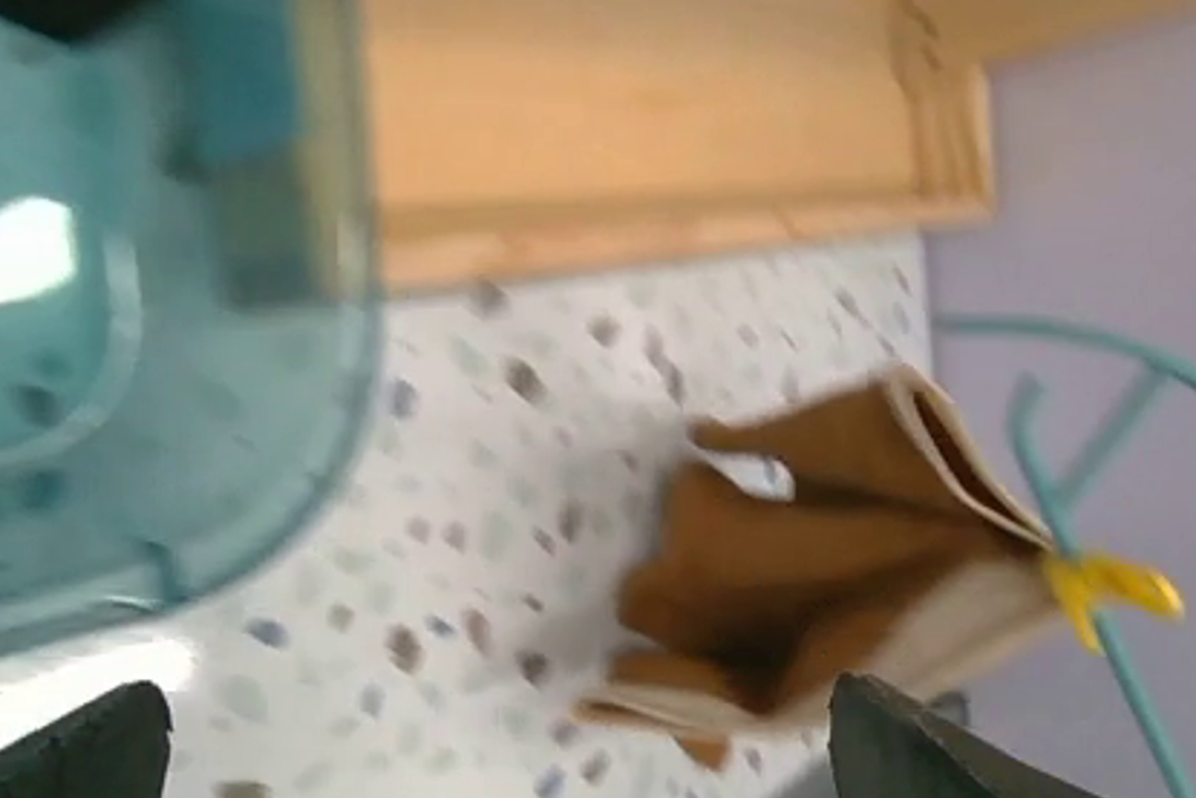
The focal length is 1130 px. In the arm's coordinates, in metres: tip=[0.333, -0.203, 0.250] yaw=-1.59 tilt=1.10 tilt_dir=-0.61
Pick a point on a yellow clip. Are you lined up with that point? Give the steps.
Yellow clip: pixel (1085, 589)
Going straight down, the gripper lands at: (6, 607)
Offset right in the image ≈ 0.291 m
Offset up in the image ≈ -0.004 m
Image right, in the arm's axes = (cos(yaw), sin(yaw)) = (cos(-1.59), sin(-1.59)) = (-0.019, -1.000)
Image up, in the arm's axes = (-sin(yaw), cos(yaw)) = (1.000, -0.019)
Move = offset right × image right + offset up × image up = 0.291 × (-0.019, -1.000) + (-0.004) × (1.000, -0.019) = (-0.010, -0.291) m
Target = tip + move = (0.333, -0.203) + (-0.010, -0.291) = (0.323, -0.494) m
Distance to move = √((-0.010)² + (-0.291)²) = 0.291 m
Lined up (within 0.02 m)? 0.291 ≥ 0.02, so no
